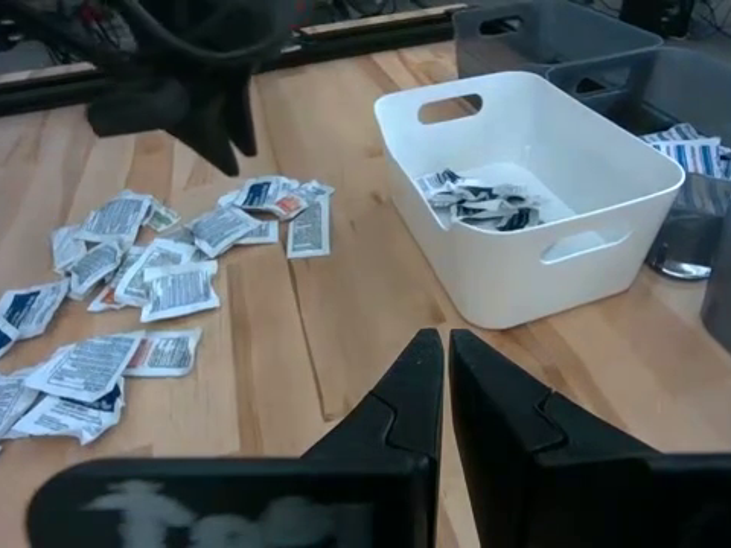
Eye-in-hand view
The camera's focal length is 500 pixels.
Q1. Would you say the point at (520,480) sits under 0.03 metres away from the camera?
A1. No.

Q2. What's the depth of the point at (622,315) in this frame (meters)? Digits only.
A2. 0.294

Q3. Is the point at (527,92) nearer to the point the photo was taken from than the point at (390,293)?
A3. No.

